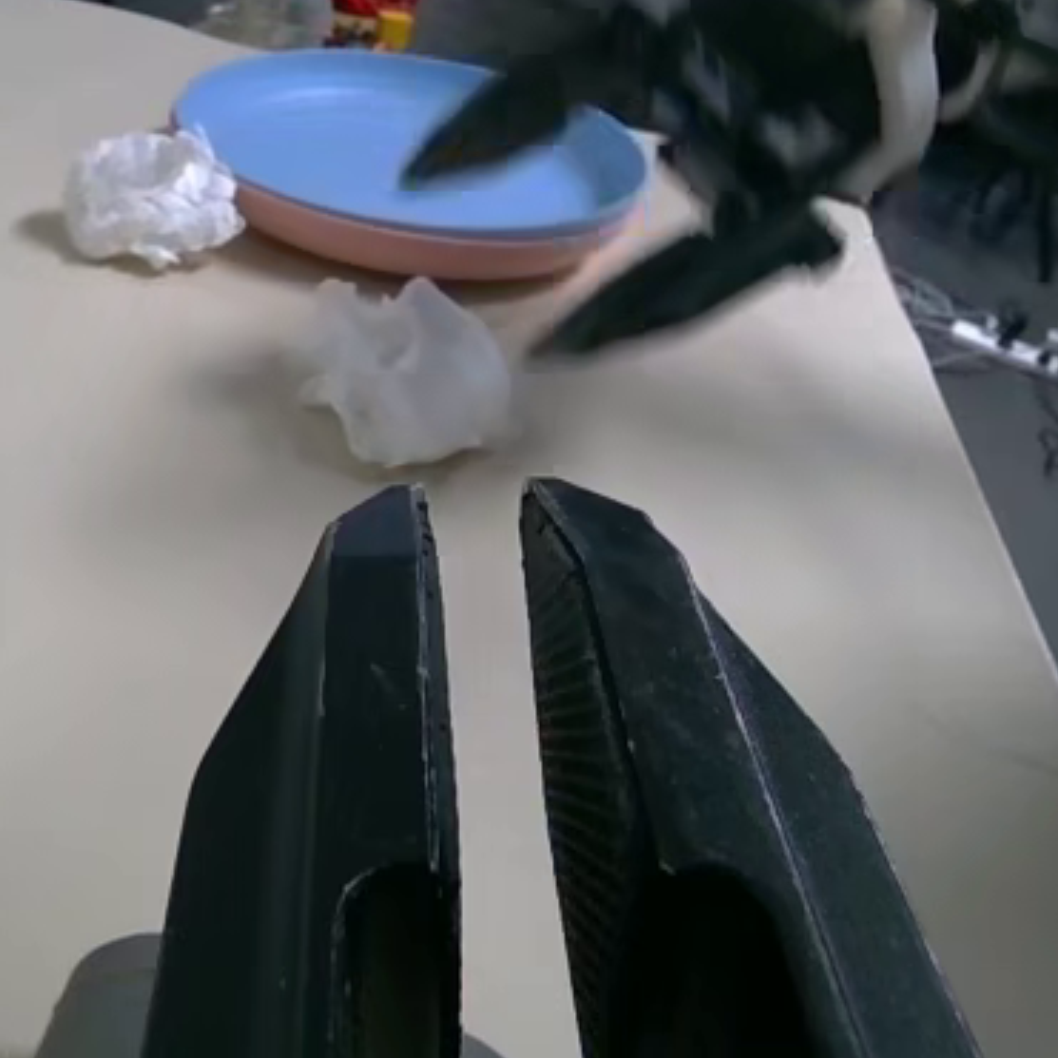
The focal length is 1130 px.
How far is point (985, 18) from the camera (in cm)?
27.5
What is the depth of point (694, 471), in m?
0.33
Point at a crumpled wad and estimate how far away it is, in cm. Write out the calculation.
Location: (412, 366)
Edge pixels: (402, 286), (408, 466)
Size in the image = sqrt((408 - 402)**2 + (466 - 286)**2) = 180 px
Real size ~ 5.0 cm
Depth = focal length * real size / size in the image = 1130 * 5.0 / 180 = 31.4 cm
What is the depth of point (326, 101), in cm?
51.6
